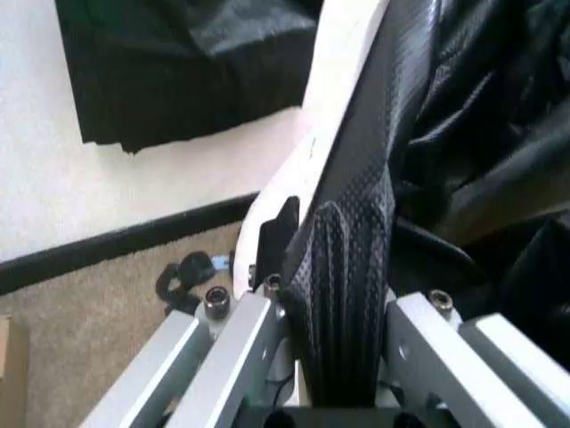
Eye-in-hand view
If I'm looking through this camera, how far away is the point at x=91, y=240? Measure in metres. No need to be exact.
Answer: Roughly 0.50 metres.
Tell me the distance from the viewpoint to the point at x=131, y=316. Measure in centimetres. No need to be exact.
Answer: Around 50 centimetres.
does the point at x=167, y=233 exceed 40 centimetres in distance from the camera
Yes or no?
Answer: Yes.
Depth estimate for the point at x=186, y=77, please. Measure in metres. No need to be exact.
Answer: Looks like 0.36 metres.
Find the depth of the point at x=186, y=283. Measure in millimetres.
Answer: Roughly 549 millimetres from the viewpoint.
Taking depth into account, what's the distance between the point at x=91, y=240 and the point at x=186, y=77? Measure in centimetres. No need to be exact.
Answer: roughly 30 centimetres
